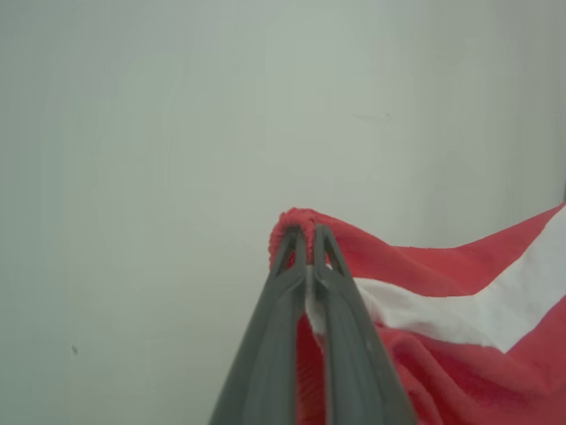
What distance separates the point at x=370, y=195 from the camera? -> 49.5 centimeters
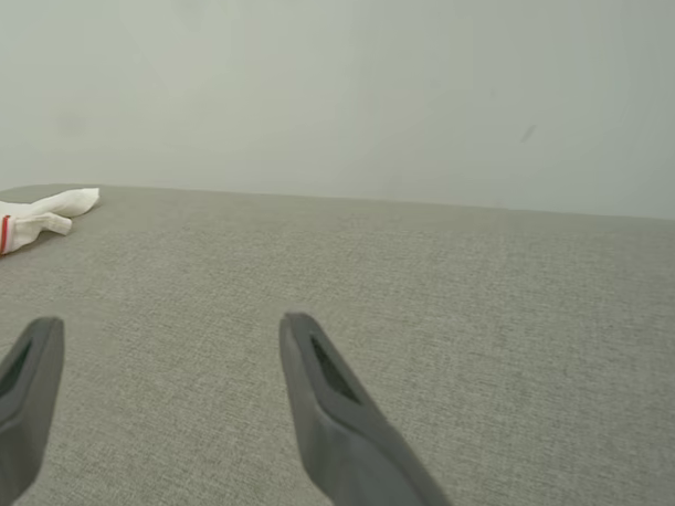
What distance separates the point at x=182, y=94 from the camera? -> 66.1 centimeters
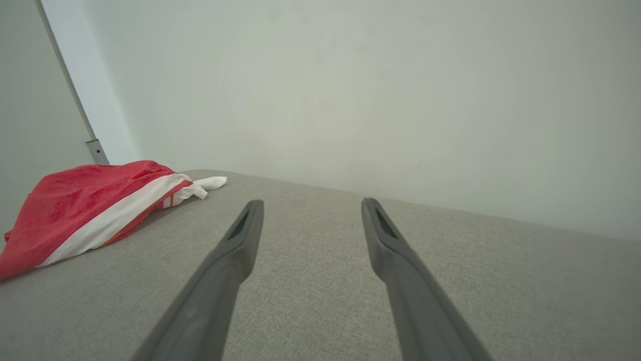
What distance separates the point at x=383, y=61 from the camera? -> 47.6 centimeters
